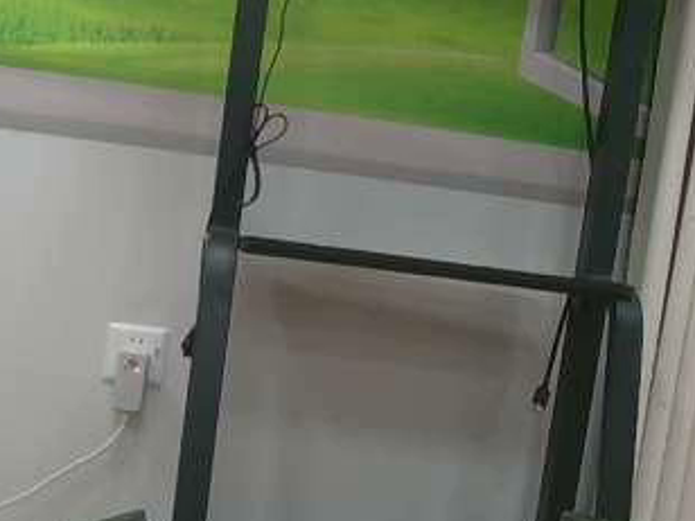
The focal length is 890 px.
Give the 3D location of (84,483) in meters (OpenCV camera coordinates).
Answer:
(-0.389, 0.331, 1.268)

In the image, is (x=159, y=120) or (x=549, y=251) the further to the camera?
(x=549, y=251)

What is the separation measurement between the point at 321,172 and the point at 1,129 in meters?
0.454

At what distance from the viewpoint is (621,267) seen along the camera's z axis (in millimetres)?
1362

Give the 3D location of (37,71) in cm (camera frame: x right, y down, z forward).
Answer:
(-43.0, -26.2, 122.6)

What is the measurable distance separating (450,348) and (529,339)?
0.128 meters

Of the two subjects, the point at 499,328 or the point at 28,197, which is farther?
the point at 499,328

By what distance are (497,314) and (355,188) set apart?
0.967 ft

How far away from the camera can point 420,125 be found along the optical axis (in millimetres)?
1329

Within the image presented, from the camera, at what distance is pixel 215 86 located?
1270 millimetres

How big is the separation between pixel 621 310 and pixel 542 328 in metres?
0.257

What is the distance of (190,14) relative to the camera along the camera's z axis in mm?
1258

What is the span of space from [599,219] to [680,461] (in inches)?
14.61

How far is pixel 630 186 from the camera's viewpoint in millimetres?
1368

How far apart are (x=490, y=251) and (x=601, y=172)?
20.5 cm

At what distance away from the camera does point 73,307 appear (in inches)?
49.30

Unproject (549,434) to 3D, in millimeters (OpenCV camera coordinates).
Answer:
(320, 277, 1395)

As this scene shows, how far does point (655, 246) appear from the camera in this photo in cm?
127.4

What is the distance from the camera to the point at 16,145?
1227 millimetres

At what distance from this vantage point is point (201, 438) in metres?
1.013
